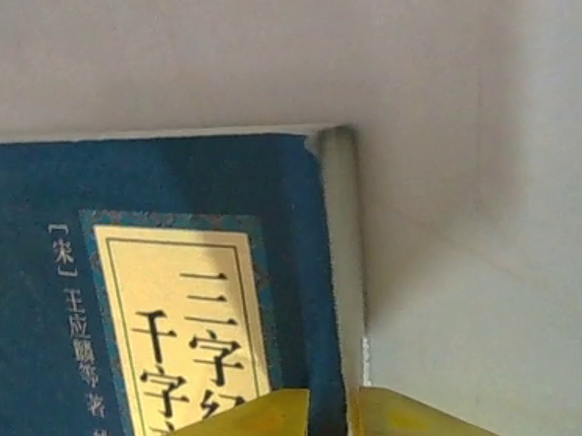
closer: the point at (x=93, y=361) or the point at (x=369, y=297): point at (x=369, y=297)
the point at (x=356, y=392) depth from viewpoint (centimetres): 8.9
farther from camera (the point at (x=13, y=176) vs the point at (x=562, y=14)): point at (x=13, y=176)
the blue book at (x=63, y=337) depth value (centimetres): 11.7
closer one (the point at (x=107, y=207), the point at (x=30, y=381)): point at (x=107, y=207)
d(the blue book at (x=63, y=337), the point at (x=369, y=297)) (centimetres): 6.0
